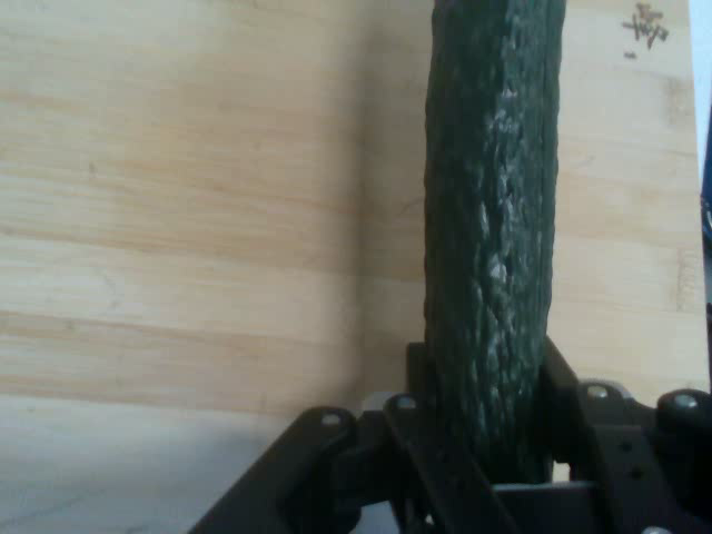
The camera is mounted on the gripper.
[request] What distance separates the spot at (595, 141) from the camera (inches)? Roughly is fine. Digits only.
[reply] 9
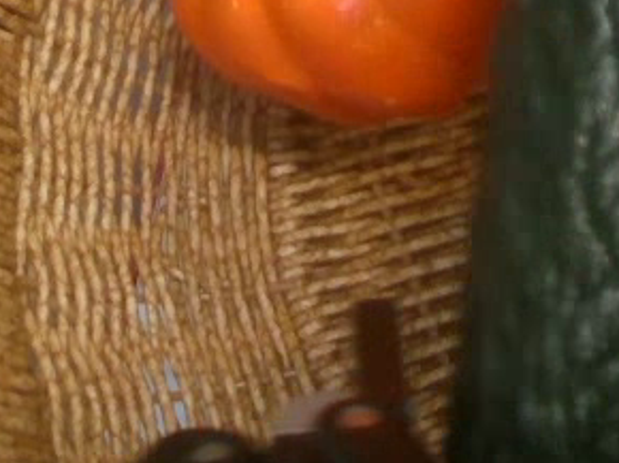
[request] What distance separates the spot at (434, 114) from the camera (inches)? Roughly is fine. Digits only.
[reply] 9
